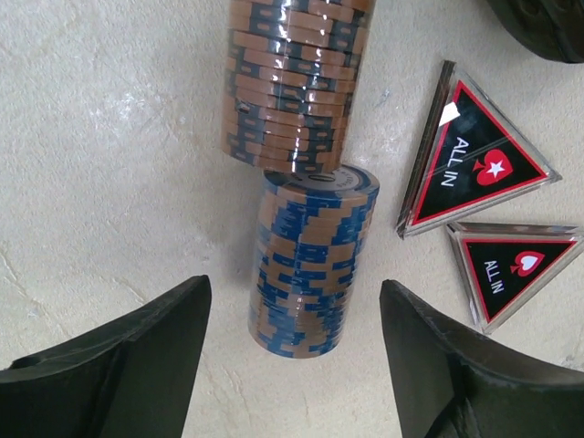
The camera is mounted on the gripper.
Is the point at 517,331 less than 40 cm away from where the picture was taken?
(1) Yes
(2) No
(1) Yes
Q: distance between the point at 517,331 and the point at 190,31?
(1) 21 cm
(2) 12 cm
(1) 21 cm
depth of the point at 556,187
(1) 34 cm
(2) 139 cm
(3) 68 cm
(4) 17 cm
(4) 17 cm
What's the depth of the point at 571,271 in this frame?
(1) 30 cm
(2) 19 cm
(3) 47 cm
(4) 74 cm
(2) 19 cm
